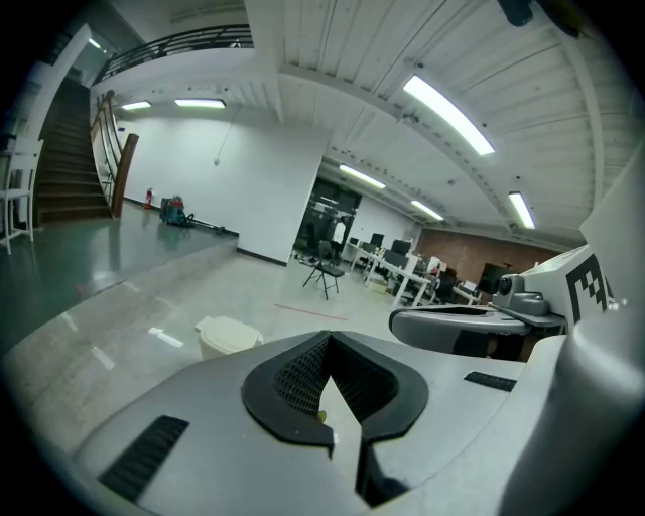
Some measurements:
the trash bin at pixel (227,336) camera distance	55.6 cm
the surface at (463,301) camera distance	328.1 cm
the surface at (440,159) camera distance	201.8 cm
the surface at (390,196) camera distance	435.3 cm
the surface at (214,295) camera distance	130.1 cm
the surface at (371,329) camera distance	175.3 cm
